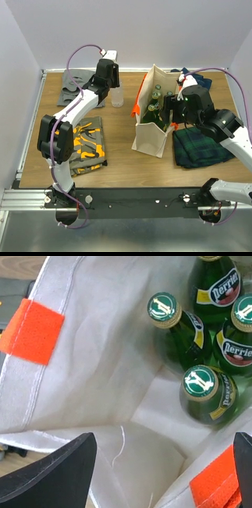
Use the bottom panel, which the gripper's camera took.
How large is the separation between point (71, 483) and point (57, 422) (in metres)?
0.150

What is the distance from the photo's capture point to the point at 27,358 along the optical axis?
22.3 centimetres

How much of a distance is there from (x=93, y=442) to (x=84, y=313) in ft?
0.446

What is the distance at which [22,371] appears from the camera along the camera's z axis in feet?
0.735

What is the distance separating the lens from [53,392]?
0.817ft

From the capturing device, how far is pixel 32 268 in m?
0.534

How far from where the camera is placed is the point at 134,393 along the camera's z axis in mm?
409

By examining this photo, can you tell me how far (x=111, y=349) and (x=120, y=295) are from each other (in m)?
0.051

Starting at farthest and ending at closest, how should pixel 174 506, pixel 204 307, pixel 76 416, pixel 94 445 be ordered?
pixel 204 307, pixel 76 416, pixel 174 506, pixel 94 445

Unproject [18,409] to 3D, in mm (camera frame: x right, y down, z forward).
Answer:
(-74, 20, 227)

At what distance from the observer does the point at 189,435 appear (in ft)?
1.340

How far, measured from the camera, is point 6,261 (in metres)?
0.551

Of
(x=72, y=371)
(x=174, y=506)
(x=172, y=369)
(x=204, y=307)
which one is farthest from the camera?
(x=172, y=369)

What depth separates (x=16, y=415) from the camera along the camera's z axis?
0.226 meters

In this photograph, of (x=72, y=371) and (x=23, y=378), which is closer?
(x=23, y=378)

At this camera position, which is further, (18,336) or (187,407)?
(187,407)

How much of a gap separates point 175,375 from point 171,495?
0.243m

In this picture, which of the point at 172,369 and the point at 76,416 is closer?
the point at 76,416

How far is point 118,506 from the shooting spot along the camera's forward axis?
0.198 meters

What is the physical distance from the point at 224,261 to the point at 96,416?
0.653 feet

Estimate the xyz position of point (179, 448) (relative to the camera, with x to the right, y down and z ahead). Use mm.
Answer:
(72, 90, 407)

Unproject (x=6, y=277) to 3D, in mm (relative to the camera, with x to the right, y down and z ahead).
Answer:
(-193, -170, 547)

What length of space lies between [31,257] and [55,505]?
0.515 m
